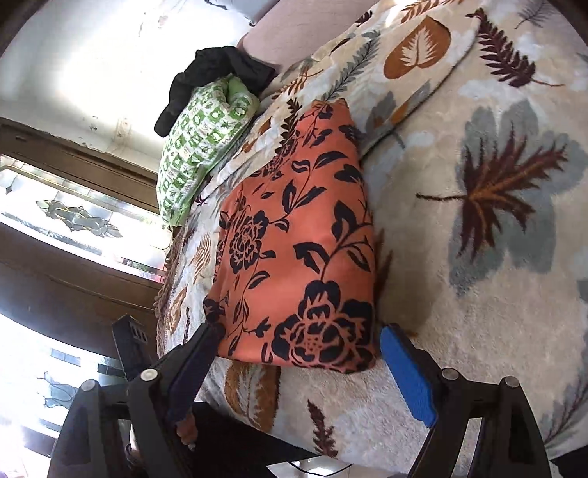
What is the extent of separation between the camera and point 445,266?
0.444ft

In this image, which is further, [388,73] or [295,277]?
[388,73]

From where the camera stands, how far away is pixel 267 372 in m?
0.227

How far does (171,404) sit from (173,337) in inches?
22.03

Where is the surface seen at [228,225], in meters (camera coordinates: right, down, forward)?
(-0.091, -0.020, 0.325)

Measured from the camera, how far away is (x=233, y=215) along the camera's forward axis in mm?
322

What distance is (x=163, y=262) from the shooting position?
3.644 ft

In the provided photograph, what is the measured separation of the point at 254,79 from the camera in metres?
0.536

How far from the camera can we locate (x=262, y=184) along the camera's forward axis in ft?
0.930

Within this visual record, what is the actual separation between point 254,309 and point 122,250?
43.86 inches

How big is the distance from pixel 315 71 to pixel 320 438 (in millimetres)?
603

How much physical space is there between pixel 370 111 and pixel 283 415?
1.198ft

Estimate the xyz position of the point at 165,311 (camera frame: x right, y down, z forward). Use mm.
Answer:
(-398, 216, 638)

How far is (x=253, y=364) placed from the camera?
9.87 inches

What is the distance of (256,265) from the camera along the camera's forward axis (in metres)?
0.226

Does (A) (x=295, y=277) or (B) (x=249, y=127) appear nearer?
(A) (x=295, y=277)

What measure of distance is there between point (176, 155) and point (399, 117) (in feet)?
2.005

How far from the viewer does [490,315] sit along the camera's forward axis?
98mm

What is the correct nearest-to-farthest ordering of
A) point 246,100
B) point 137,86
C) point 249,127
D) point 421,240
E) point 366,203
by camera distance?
point 421,240 < point 366,203 < point 246,100 < point 249,127 < point 137,86

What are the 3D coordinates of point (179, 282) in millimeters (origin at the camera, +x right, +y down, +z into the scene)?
(-328, 118, 622)

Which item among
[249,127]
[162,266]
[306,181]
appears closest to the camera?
[306,181]

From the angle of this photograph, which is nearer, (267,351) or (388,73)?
(267,351)

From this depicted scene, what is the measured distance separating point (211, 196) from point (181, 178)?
115 millimetres
